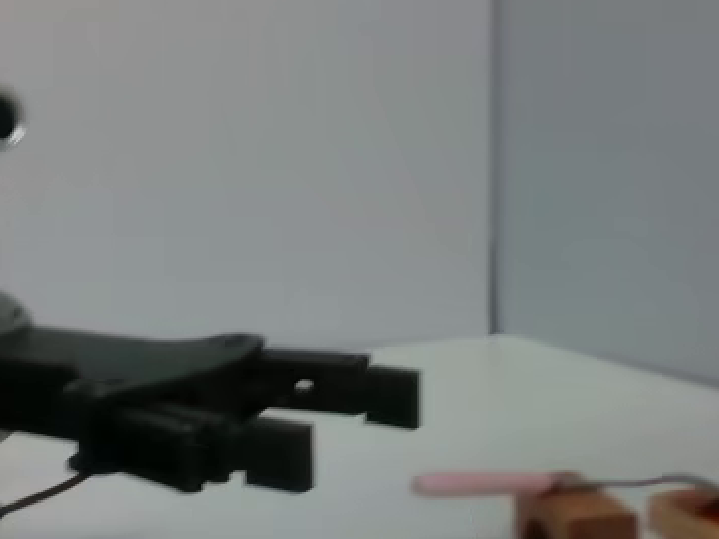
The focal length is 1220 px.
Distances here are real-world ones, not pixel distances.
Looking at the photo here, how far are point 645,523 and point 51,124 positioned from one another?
50.4 cm

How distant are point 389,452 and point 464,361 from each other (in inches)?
10.31

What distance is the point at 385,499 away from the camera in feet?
1.942

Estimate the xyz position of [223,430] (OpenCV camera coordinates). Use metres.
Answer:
(-0.042, 0.050, 0.380)

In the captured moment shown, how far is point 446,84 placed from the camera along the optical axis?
982mm

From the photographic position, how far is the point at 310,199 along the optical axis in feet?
3.098

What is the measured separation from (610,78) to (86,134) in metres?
0.373

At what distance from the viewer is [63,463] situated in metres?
0.661

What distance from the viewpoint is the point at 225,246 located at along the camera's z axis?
91.9 centimetres

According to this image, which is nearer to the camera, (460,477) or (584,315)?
(460,477)

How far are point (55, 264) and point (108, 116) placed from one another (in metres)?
0.111

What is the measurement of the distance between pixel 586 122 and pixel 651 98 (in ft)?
0.224

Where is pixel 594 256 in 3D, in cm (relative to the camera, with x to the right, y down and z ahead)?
(17.6, -1.0, 92.0)

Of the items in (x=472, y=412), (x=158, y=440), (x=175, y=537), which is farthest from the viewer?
(x=472, y=412)

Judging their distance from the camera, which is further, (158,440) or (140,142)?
(140,142)

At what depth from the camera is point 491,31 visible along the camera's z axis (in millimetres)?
991

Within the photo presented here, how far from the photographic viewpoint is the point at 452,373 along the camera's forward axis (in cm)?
88.6

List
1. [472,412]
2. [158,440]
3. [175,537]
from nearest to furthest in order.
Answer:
1. [158,440]
2. [175,537]
3. [472,412]

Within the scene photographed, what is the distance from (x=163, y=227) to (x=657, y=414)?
1.230 feet

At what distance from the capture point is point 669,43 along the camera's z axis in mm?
830

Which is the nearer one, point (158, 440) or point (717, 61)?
point (158, 440)

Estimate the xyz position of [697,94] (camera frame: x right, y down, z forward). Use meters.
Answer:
(0.221, -0.114, 0.813)

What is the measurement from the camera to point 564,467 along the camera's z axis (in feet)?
2.114
